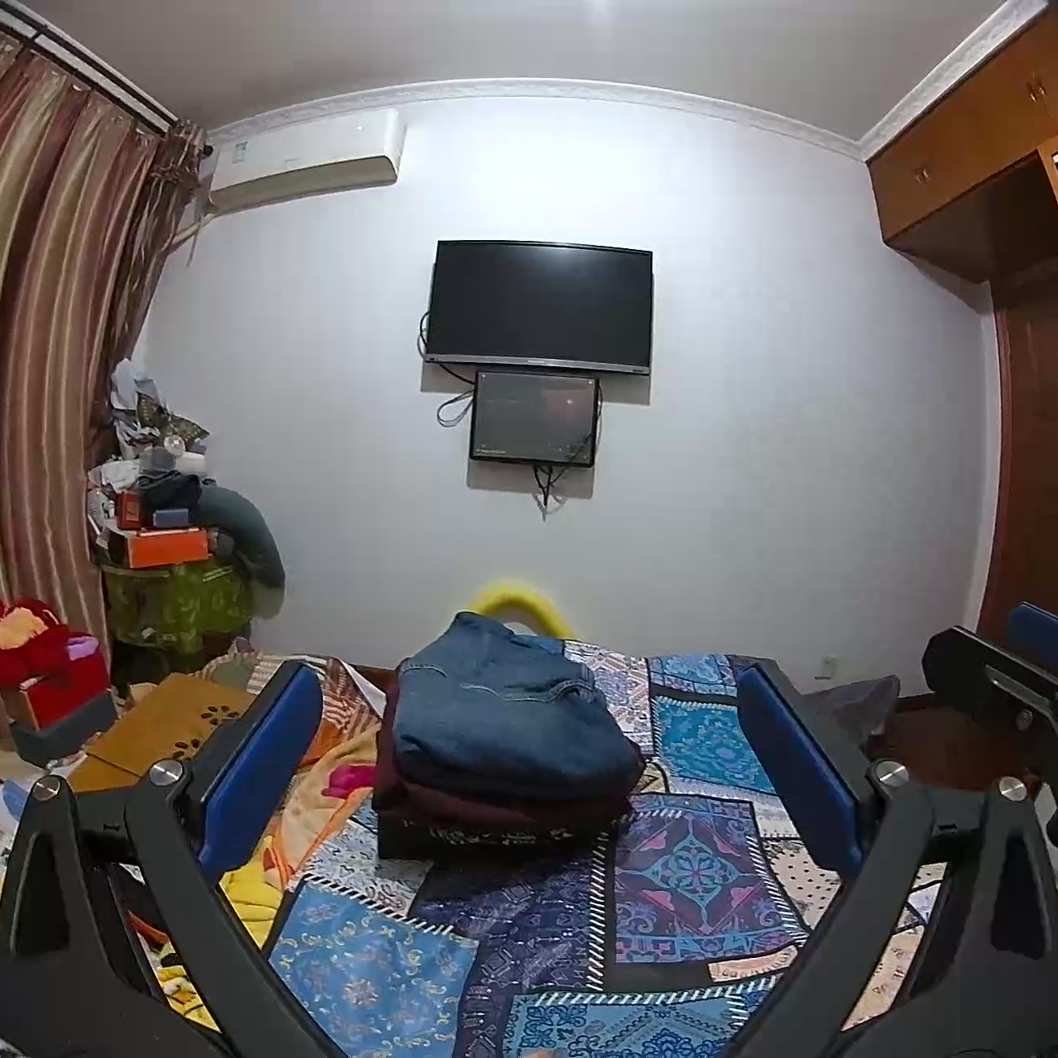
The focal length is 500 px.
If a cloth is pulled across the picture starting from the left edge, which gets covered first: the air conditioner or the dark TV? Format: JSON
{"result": "the air conditioner"}
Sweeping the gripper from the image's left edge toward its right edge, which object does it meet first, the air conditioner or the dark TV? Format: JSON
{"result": "the air conditioner"}
